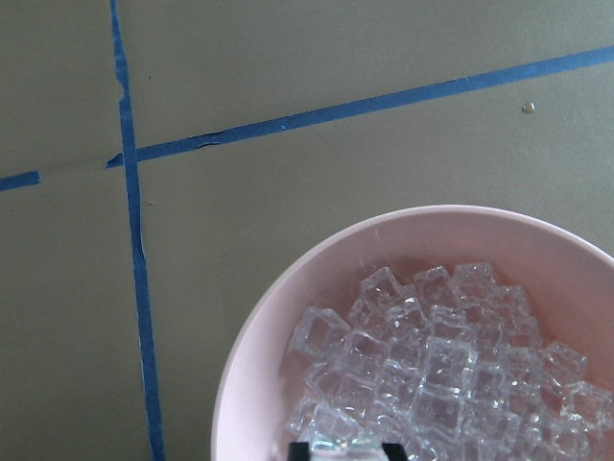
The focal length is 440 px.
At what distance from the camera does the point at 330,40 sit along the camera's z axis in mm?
319

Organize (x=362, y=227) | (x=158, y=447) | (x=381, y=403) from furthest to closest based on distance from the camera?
(x=158, y=447), (x=381, y=403), (x=362, y=227)

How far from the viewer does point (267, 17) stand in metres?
0.328

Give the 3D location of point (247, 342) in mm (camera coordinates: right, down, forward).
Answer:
(-27, 51, 199)

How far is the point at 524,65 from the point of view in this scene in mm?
298

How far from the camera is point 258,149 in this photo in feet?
1.028

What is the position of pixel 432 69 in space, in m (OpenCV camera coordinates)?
(0.085, -0.110, 0.306)

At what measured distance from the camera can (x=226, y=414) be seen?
0.641 feet

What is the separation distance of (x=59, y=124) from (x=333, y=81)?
20.9 centimetres

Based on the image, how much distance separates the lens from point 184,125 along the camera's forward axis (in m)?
0.323

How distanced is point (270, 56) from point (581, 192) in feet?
0.754

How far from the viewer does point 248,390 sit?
214mm

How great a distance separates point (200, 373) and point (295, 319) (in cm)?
9.7

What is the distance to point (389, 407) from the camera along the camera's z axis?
230 millimetres

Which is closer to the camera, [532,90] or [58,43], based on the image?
[532,90]

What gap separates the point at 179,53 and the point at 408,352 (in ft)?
0.872

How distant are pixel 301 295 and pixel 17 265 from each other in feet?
0.757

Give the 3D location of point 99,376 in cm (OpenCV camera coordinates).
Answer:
(-14.3, 10.1, 30.3)

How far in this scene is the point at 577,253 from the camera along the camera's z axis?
186 mm

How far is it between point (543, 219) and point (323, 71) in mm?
178

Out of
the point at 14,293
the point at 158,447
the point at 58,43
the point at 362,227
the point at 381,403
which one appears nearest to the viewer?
the point at 362,227

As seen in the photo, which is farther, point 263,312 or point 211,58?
point 211,58

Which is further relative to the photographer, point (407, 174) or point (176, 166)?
point (176, 166)
